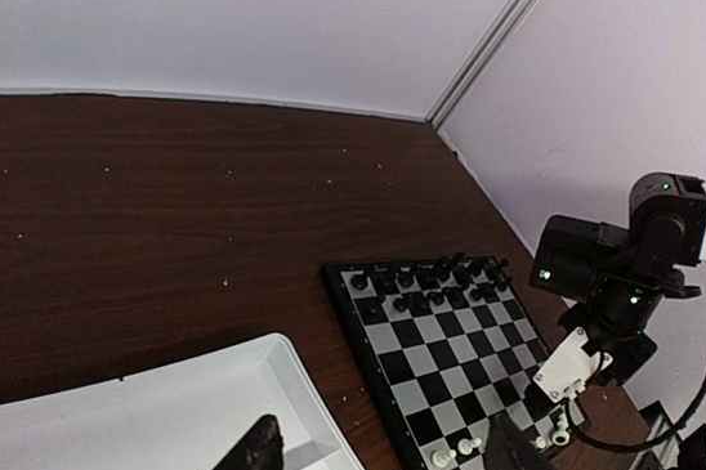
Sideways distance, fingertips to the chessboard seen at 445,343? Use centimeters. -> Right by 6.5 cm.
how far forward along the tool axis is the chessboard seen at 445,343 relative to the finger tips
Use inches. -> 11.3 in.
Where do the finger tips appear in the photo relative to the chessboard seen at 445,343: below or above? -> Below.
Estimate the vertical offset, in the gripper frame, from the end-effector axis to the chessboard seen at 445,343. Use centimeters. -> Down by 22.3 cm.
